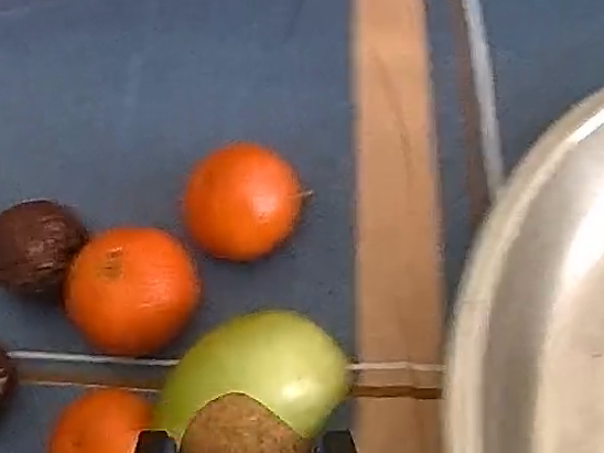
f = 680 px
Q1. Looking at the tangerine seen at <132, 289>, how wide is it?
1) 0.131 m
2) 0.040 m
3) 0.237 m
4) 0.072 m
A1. 2) 0.040 m

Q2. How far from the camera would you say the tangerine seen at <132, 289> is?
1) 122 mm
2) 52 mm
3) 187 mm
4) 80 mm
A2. 3) 187 mm

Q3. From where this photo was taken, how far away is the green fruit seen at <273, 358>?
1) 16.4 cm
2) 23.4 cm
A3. 1) 16.4 cm

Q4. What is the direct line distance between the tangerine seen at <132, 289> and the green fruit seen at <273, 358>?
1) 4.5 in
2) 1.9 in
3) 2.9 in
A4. 2) 1.9 in

